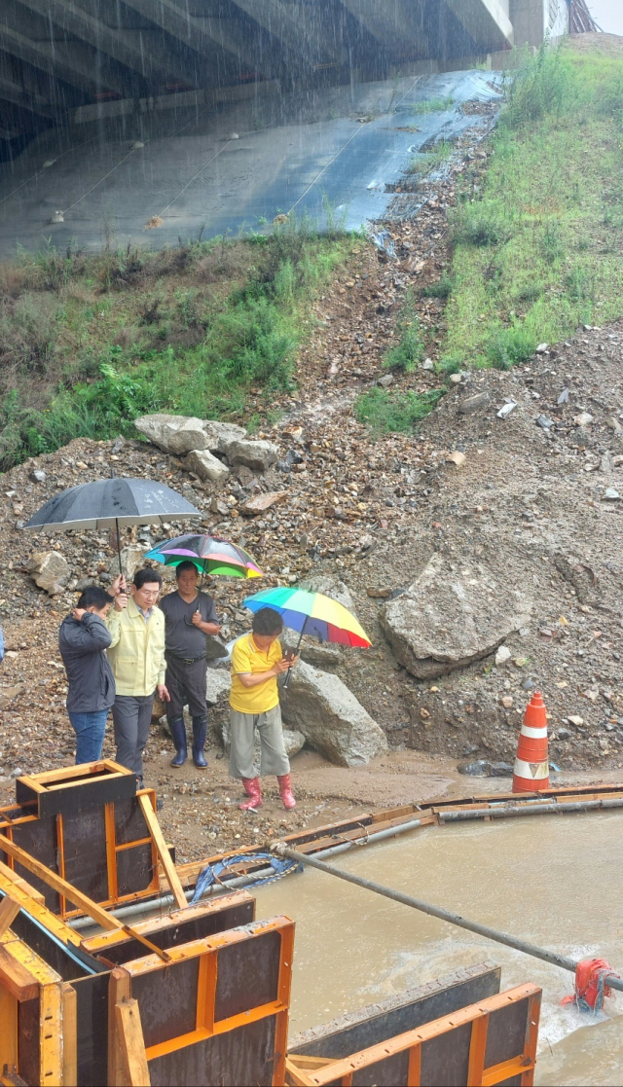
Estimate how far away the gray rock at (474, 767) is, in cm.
660.5
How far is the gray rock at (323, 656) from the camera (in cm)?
748.8
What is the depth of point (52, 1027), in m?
2.326
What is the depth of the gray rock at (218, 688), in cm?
700.0
